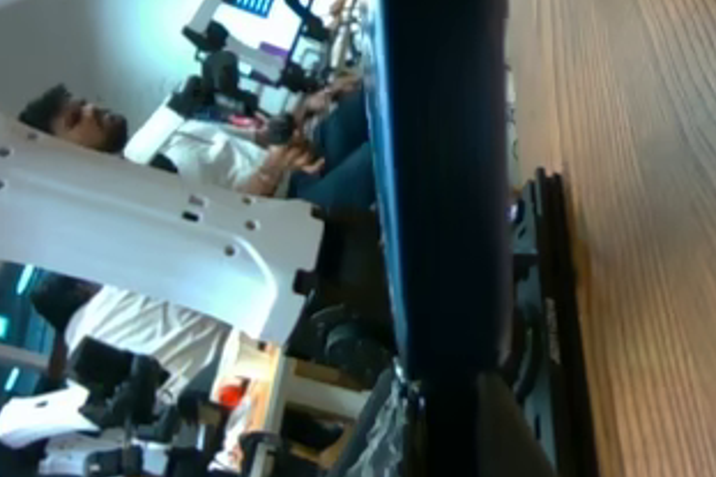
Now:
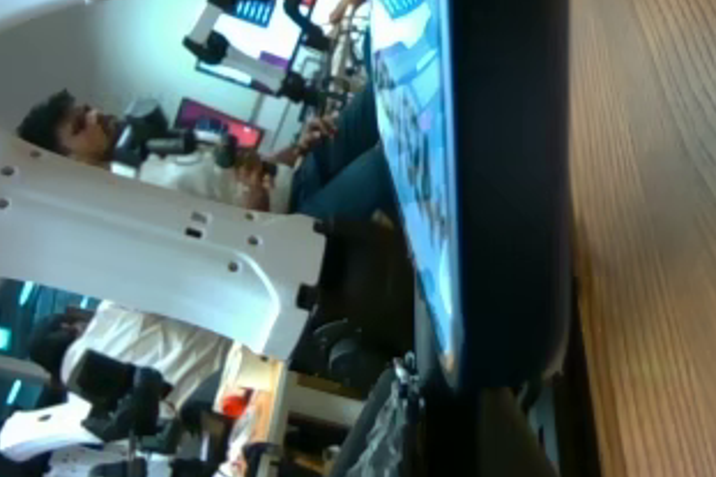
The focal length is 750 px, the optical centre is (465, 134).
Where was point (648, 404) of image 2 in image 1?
[644, 392]
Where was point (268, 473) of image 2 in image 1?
[264, 462]
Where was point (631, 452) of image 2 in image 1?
[628, 441]
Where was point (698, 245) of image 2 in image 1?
[697, 234]
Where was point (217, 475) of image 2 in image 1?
[213, 464]
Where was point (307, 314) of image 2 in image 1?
[303, 299]
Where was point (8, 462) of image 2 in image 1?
[4, 448]
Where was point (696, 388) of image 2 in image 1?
[693, 376]
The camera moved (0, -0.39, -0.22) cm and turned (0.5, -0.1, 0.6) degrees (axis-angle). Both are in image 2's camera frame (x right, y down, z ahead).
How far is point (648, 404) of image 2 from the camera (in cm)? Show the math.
Same point in image 1: (644, 392)
Lens distortion: small
Without the rotation = (644, 392) rotated by (-0.5, 0.1, -0.6) degrees = (649, 398)
Parallax in y = 398 - 404 = -6 px, too small to triangulate
Estimated depth ~ 37.8 cm
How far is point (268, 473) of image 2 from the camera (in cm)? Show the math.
Same point in image 1: (264, 462)
Lens distortion: small
Without the rotation = (264, 462) rotated by (-0.5, 0.1, -0.6) degrees = (268, 472)
Parallax in y = 472 - 473 = -1 px, too small to triangulate
Estimated depth ~ 149.7 cm
